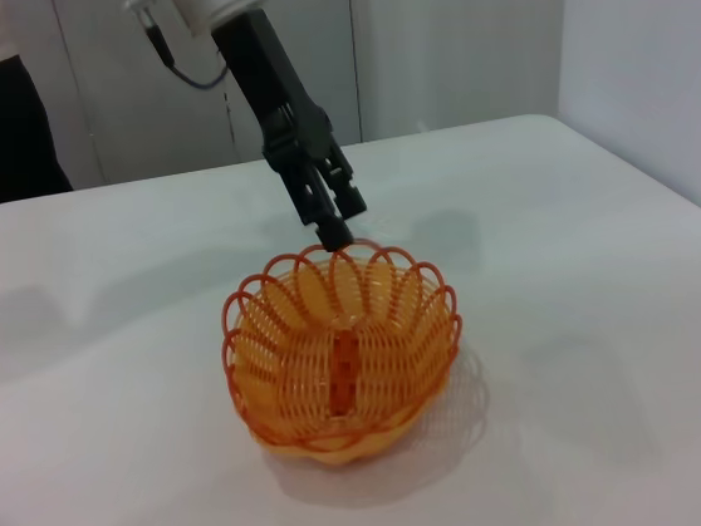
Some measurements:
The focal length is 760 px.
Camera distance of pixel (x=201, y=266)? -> 0.610 m, roughly.
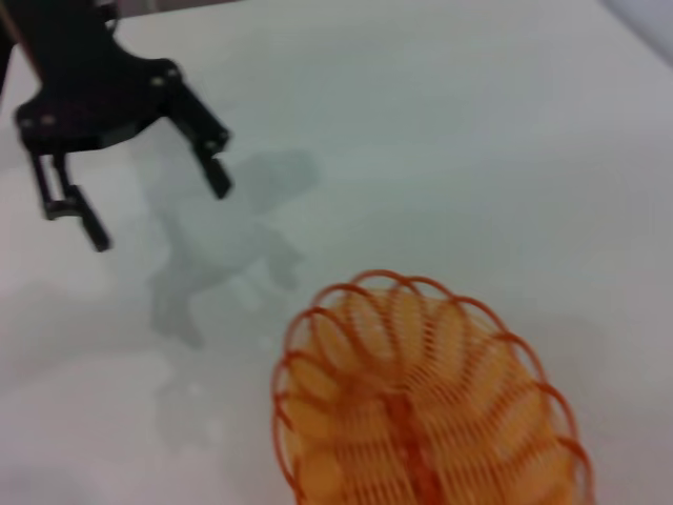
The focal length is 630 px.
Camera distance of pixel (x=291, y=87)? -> 0.594 m, roughly.
